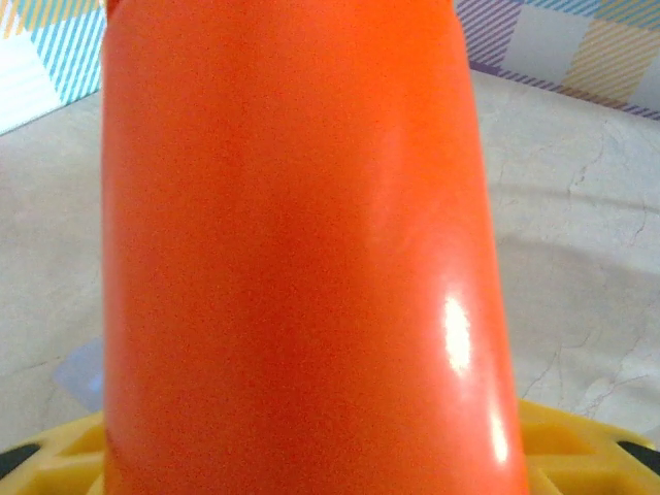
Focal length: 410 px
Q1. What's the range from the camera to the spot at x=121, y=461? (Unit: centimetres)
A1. around 5.5 centimetres

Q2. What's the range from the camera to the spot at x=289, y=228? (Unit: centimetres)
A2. around 5.1 centimetres

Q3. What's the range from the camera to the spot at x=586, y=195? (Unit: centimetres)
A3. around 39.1 centimetres

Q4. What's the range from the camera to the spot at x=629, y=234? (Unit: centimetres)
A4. around 35.6 centimetres

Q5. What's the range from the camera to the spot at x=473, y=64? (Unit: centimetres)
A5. around 62.5 centimetres

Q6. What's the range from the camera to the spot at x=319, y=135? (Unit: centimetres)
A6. around 5.2 centimetres

